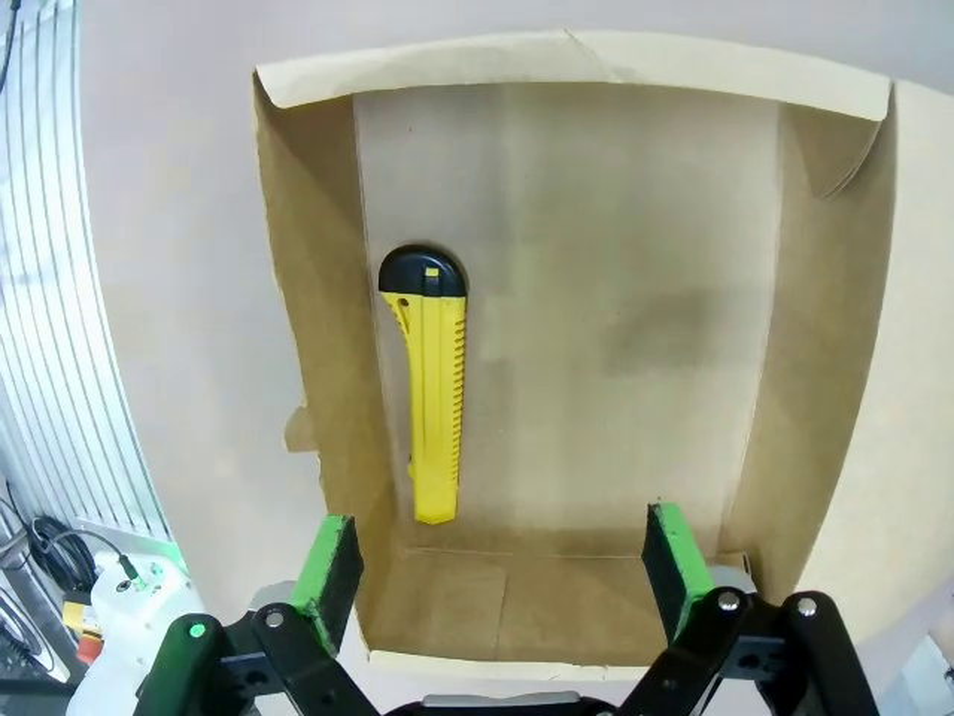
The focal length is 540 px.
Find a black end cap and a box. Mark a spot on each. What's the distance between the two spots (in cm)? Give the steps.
Black end cap: pixel (424, 273), depth: about 21.8 cm
Box: pixel (813, 343), depth: about 17.5 cm
Offset across the image: about 15.0 cm
Depth offset = 21.8 - 17.5 = 4.3 cm
Distance = sqrt(offset across the image^2 + depth offset^2) = sqrt(15.0^2 + 4.3^2) = 15.6 cm
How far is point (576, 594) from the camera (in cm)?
25.2
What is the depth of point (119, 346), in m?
0.274
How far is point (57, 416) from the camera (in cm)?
49.3
